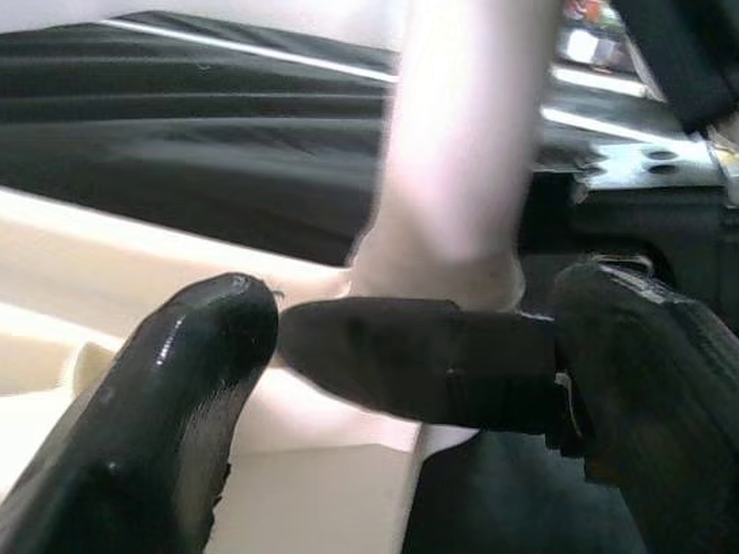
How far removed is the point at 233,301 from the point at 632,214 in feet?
0.262

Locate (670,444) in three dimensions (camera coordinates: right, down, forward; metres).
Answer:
(0.036, 0.020, 0.066)

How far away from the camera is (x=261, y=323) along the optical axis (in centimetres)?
9.8

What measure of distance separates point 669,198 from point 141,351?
0.098 metres

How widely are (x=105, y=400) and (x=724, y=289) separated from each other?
10.7 cm

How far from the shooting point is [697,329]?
0.068 m

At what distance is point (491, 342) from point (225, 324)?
0.048 m

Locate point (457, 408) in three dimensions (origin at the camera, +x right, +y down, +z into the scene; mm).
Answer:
(16, 24, 103)

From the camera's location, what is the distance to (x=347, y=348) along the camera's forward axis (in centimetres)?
11.1

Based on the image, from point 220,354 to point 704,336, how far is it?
0.204 feet

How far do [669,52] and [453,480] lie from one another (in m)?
0.111

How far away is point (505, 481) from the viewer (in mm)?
150

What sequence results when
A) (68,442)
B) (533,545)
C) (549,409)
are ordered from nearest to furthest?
(68,442) < (549,409) < (533,545)

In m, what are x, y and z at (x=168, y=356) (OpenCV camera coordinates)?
(-0.024, 0.010, 0.068)

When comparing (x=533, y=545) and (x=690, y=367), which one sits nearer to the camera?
(x=690, y=367)

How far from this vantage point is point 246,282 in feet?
0.323

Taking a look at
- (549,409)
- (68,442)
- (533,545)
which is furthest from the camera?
(533,545)

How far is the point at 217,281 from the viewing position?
0.312ft

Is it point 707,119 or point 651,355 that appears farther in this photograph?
point 707,119

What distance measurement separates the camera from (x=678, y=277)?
0.110 m

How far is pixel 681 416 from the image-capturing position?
0.064m

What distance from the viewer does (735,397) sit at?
0.060 meters
